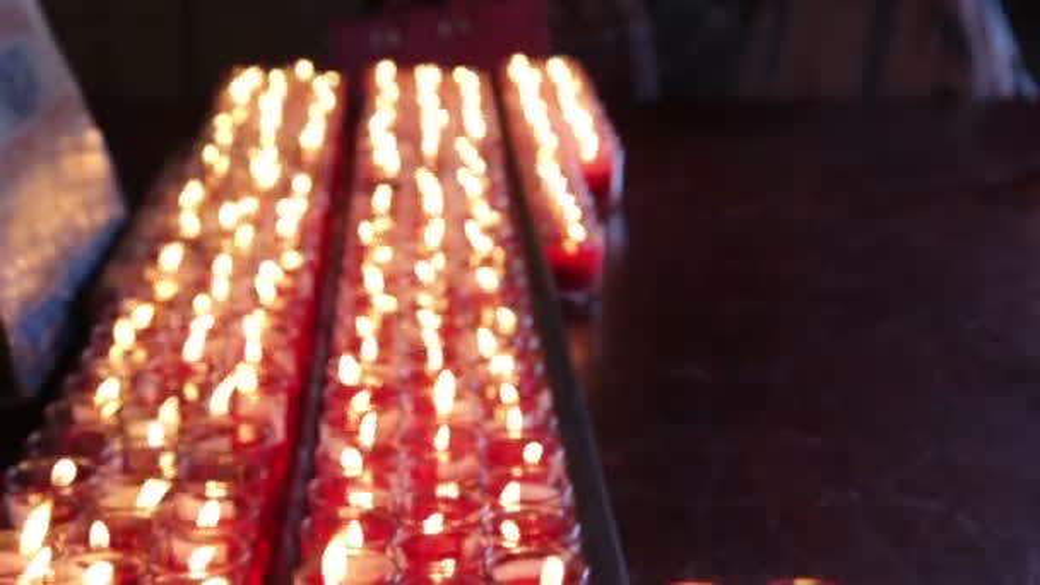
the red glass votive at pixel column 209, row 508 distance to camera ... 148 cm
